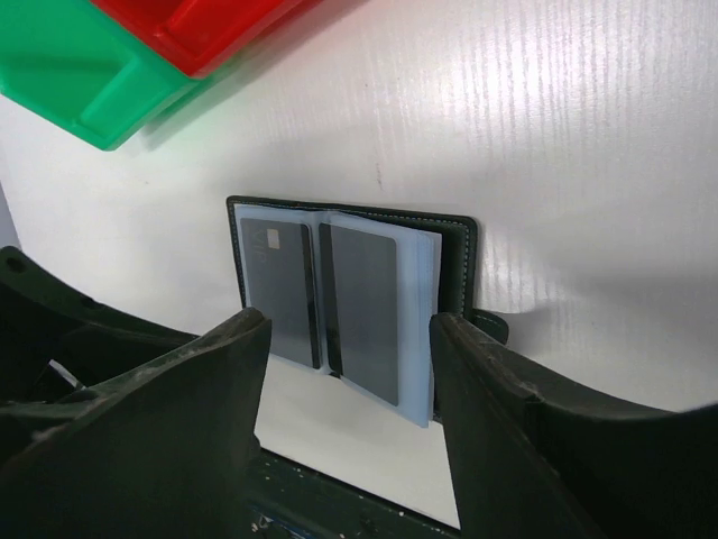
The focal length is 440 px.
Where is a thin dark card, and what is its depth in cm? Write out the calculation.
Location: (277, 247)
Edges: (274, 221), (286, 358)
Size in the image = √((286 - 274)² + (358 - 221)²) = 138 px
Physical size ≈ 8.2 cm
Depth = focal length · physical size / size in the image = 440 · 8.2 / 138 = 26.1 cm
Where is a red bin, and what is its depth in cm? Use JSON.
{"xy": [195, 34], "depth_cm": 19.9}
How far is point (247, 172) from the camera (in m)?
0.26
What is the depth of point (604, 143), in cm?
15.0
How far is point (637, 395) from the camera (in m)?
0.16
